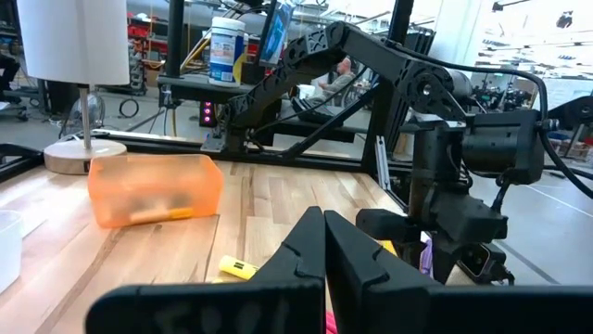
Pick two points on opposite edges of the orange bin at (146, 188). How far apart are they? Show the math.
Physical size ≈ 9.7 cm
Edge pixels: (153, 155), (158, 220)
Apparent size = √((158 − 153)² + (220 − 155)²) = 65 px
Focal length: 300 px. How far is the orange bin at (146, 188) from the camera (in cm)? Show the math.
Depth = focal length × physical size / apparent size = 300 × 9.7 / 65 = 44.8 cm
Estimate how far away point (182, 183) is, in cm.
44.1
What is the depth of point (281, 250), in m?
0.07
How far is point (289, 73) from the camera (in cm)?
58.5
